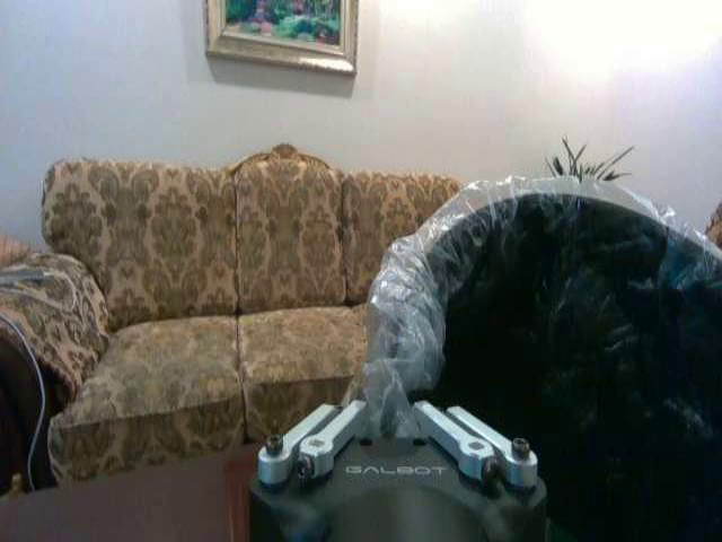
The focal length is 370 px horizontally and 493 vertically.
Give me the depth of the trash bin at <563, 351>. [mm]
273 mm.
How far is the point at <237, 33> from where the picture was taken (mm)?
1885 mm.
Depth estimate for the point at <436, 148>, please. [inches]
94.6 in.
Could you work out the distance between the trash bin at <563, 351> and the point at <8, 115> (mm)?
2264 mm.
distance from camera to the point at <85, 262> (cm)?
151.4 cm.
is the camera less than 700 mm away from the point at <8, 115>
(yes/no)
No.
